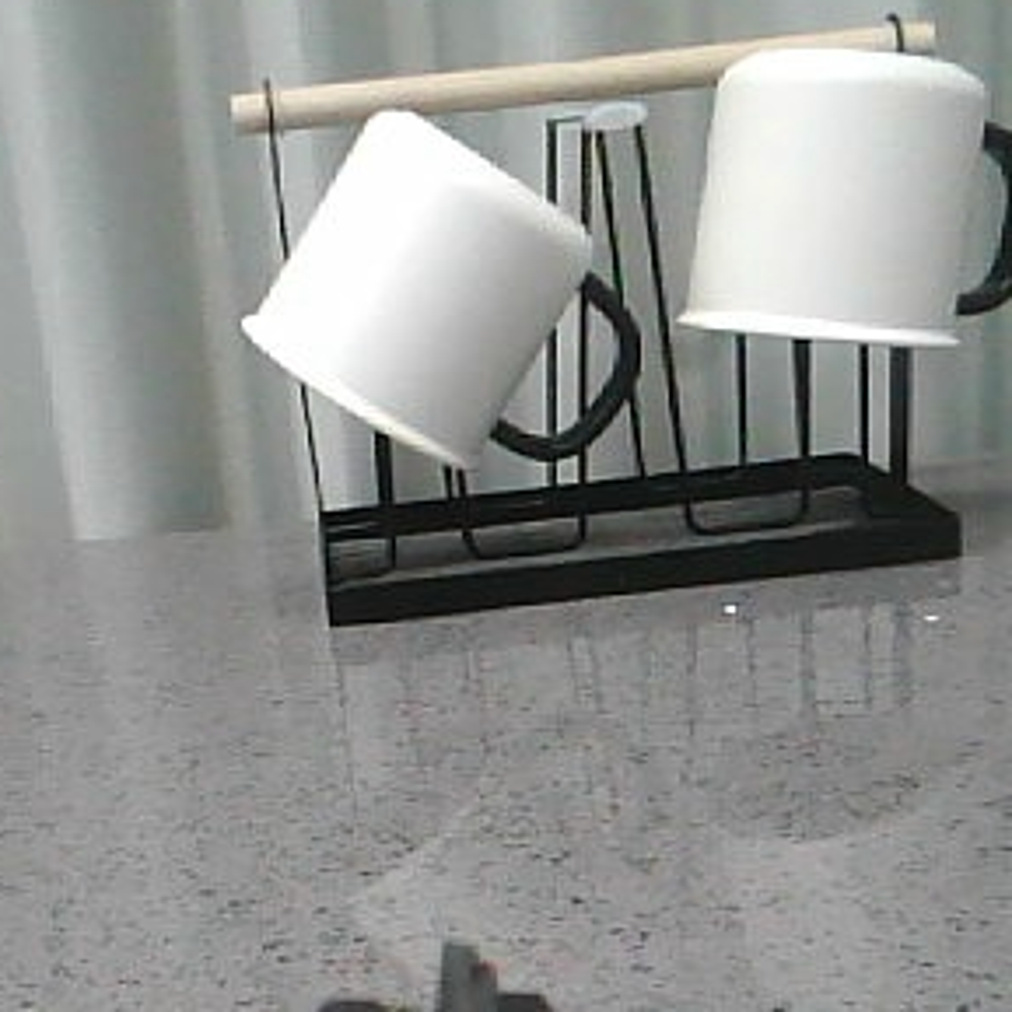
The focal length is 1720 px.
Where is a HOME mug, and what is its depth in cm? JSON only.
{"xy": [435, 267], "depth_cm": 54.0}
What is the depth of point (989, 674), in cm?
50.4
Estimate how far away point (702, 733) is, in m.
0.477
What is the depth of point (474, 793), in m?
0.451
